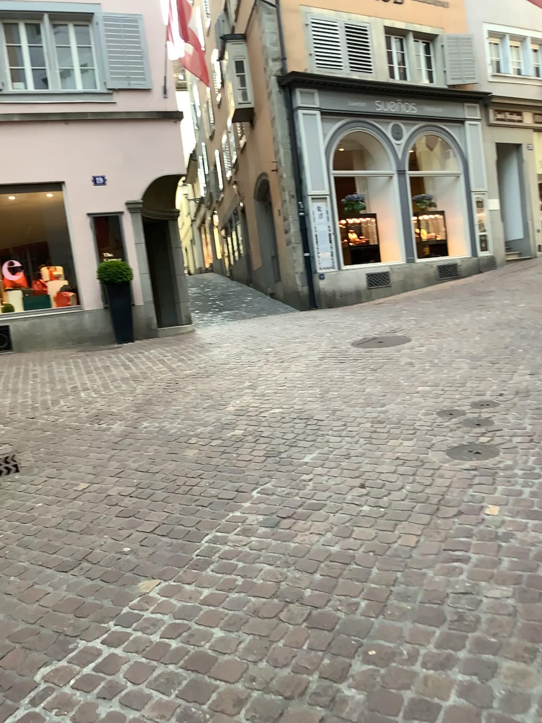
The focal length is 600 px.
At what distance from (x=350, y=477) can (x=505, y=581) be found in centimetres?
124

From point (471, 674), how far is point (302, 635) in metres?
0.56

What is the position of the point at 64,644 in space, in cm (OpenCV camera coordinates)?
(-74, 105, 218)

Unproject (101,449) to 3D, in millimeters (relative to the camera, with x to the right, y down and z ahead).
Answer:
(-1217, 691, 4355)

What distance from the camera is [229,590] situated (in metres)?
2.39

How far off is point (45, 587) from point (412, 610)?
154cm

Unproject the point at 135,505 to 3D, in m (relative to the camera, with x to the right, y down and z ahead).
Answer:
(-0.74, 0.84, 3.31)

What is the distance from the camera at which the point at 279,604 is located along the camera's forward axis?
2246 mm

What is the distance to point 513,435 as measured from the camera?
3668 millimetres

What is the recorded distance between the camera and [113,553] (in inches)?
110

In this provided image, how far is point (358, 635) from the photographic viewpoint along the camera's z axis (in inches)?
79.1

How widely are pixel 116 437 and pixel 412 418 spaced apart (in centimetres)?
221

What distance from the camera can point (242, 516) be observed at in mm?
3021

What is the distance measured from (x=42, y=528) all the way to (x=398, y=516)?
72.3 inches

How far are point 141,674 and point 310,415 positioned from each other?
2.77 meters

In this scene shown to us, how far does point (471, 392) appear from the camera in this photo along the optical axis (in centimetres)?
466

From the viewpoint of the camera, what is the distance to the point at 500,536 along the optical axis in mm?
2492

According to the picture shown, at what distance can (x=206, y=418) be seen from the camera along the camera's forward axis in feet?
15.8
